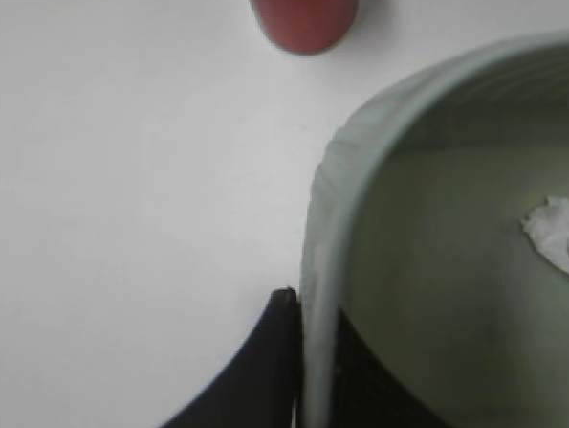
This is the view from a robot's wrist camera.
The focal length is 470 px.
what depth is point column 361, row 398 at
7.3 cm
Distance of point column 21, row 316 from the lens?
26.4 cm
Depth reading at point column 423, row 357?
17.1 cm
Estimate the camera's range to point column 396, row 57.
24.4 cm
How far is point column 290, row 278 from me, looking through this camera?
24.5 cm
